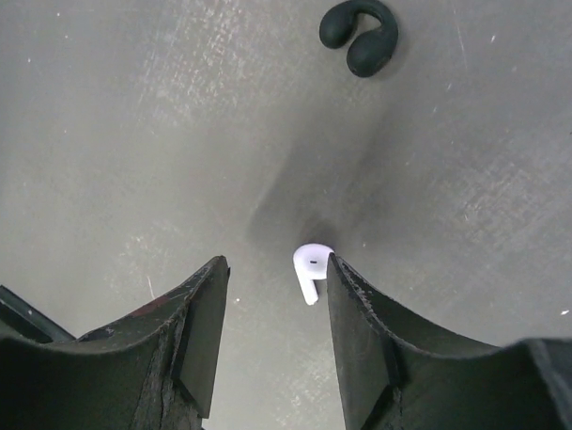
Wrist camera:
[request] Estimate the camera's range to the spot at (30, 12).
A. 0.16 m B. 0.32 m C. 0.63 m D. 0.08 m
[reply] A.
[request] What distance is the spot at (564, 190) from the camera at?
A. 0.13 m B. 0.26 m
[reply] A.
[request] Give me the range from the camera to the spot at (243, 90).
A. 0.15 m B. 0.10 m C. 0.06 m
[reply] A.
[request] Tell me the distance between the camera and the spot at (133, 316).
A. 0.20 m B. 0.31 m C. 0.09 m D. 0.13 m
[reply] C.
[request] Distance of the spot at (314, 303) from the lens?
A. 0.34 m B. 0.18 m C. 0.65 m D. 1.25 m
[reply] B.
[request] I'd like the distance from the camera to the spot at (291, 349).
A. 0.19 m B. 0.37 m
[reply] A.
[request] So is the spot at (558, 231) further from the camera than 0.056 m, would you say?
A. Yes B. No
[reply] A.
